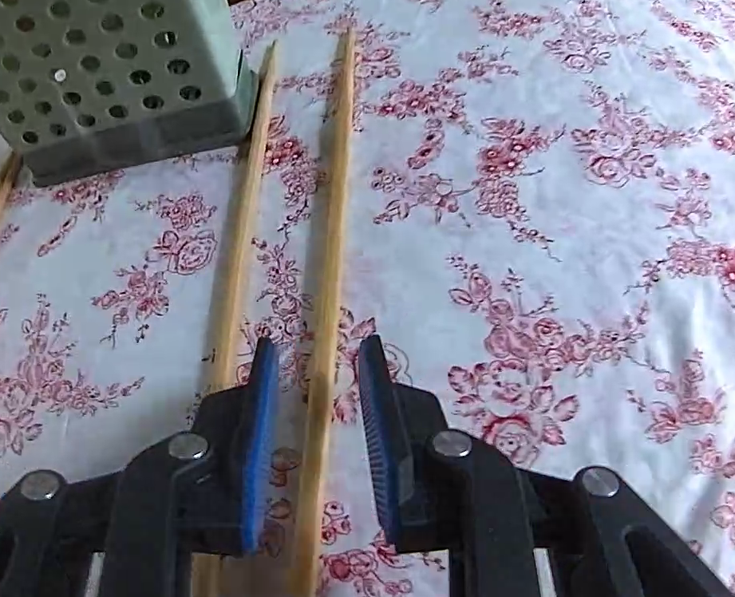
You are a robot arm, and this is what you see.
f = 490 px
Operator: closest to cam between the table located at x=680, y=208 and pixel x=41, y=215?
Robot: table located at x=680, y=208
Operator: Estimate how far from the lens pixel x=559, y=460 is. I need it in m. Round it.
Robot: 0.13
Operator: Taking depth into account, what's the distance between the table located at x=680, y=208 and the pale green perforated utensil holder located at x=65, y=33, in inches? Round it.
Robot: 10
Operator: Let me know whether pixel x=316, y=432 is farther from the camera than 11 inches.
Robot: No.
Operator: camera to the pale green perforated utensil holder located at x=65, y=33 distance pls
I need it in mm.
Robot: 142
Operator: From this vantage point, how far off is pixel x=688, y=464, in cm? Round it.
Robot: 12
